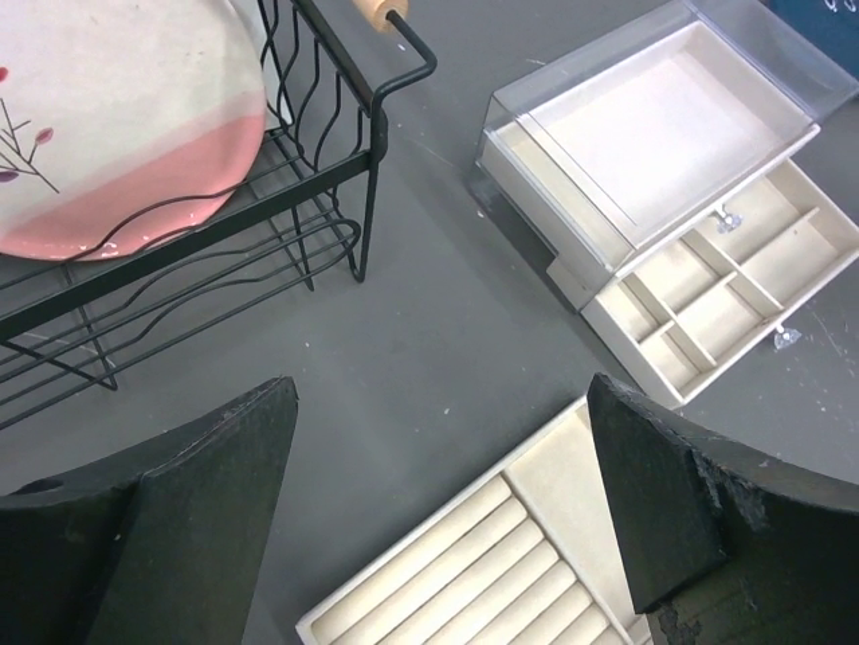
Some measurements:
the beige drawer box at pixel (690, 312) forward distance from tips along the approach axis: 18.5 cm
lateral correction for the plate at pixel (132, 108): left
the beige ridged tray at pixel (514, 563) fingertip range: 21.2 cm
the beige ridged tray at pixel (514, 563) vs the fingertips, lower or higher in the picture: lower
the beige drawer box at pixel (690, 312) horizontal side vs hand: right
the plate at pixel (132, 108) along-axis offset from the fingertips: 21.4 cm
